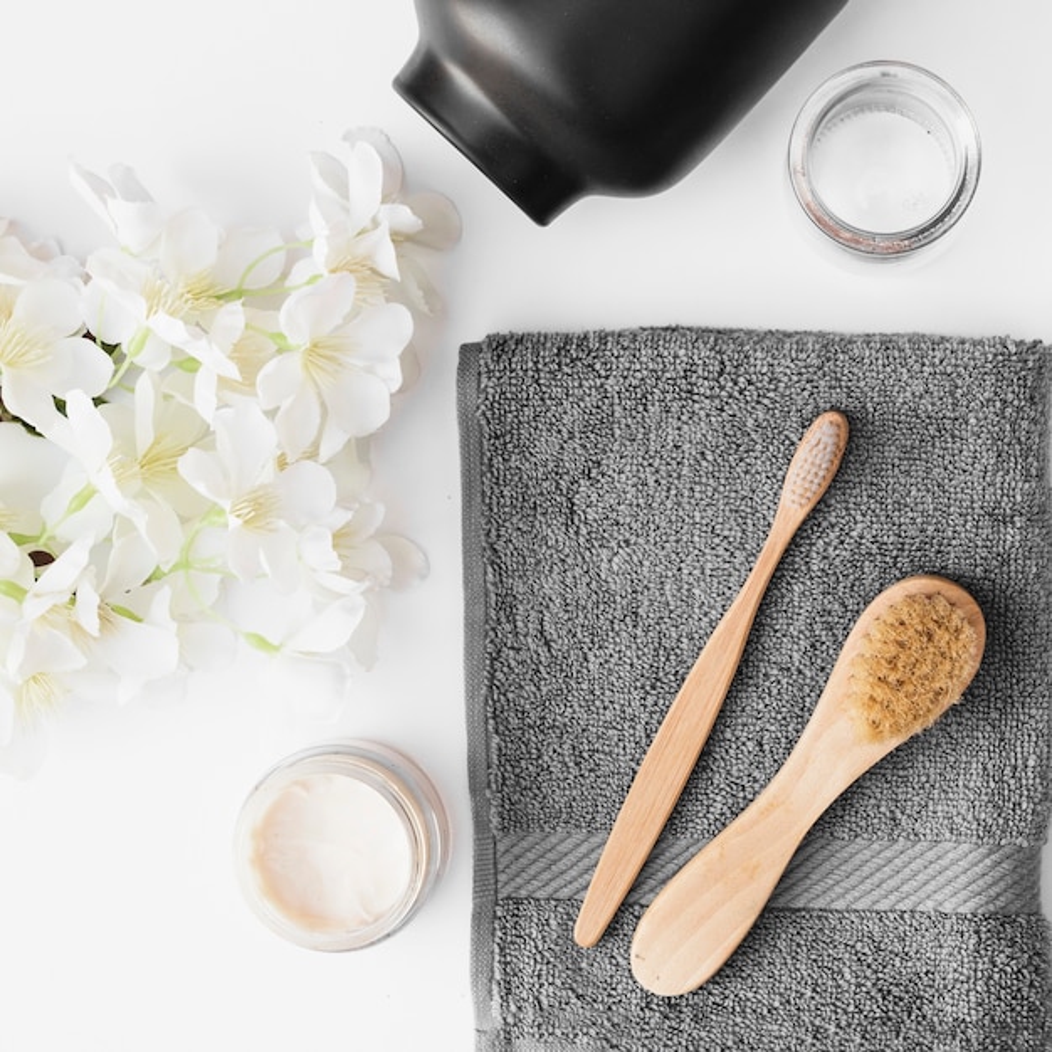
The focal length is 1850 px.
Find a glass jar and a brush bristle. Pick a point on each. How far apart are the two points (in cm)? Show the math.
Glass jar: pixel (340, 844), depth: about 58.6 cm
Brush bristle: pixel (911, 666), depth: about 55.8 cm
Offset across the image: about 18.4 cm
Depth offset = 58.6 - 55.8 = 2.8 cm
Straight-line distance = sqrt(offset across the image^2 + depth offset^2) = sqrt(18.4^2 + 2.8^2) = 18.6 cm
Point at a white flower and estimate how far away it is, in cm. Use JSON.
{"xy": [182, 291], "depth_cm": 53.7}
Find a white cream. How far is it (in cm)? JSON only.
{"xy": [331, 854], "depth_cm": 58.7}
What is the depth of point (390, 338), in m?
0.550
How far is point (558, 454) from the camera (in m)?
0.586
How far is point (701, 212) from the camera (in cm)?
58.7
